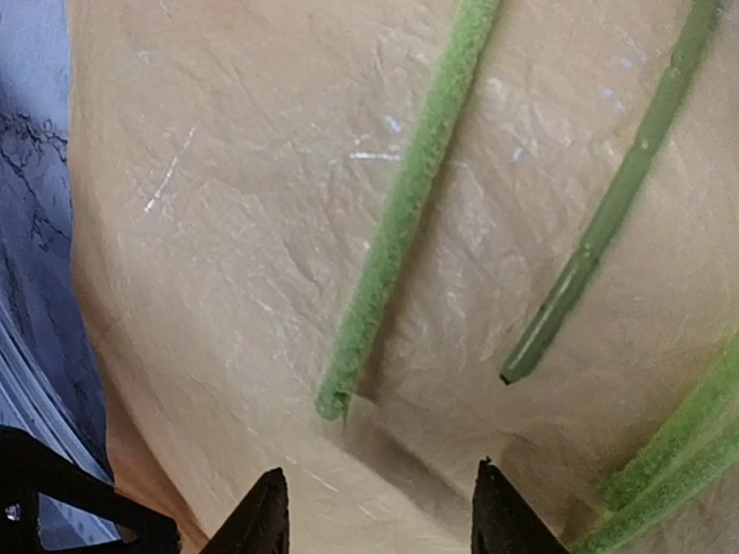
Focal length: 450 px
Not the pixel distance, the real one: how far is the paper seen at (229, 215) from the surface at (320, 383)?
About 0.048 m
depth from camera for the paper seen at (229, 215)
About 0.110 m
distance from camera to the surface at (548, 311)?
About 0.085 m
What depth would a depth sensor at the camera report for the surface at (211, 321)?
About 0.121 m
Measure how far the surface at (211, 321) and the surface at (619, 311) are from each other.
About 0.102 m
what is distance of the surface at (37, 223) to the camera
About 0.153 m
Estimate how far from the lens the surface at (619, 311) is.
About 0.079 m
